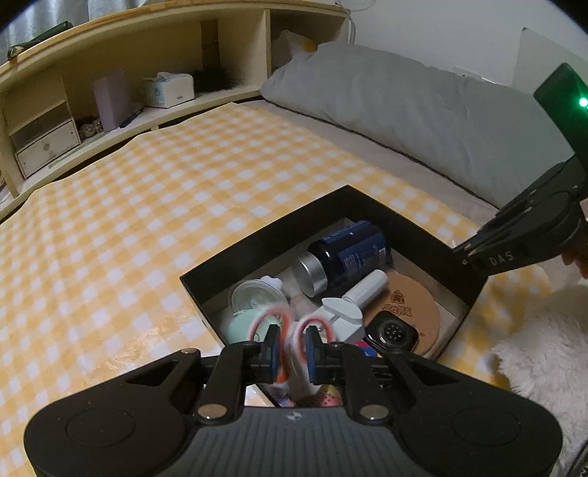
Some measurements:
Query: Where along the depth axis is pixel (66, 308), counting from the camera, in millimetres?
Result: About 236 mm
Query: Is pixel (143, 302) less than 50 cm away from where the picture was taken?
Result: Yes
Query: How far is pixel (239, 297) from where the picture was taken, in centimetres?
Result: About 23.0 cm
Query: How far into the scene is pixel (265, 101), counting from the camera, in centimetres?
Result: About 62.3 cm
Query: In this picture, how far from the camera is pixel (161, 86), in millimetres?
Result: About 509 mm
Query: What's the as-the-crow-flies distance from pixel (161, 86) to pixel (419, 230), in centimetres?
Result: About 66.2 cm
